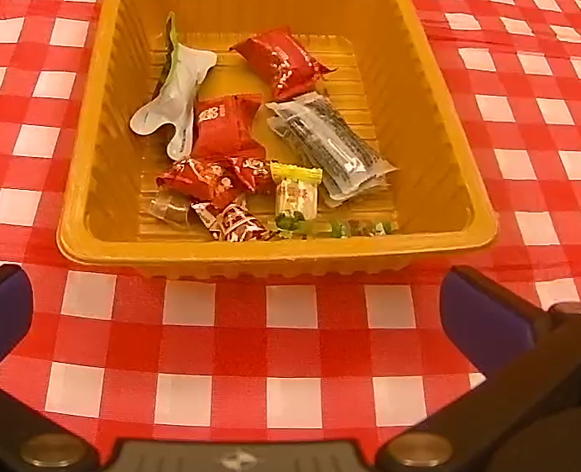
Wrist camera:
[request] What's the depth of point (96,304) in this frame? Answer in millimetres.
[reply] 330 mm.
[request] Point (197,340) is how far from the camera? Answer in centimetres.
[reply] 32.7 cm.
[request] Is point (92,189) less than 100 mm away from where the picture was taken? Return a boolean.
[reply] False
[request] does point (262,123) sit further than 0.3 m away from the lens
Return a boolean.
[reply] True
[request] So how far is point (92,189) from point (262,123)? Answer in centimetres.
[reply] 15.2 cm.
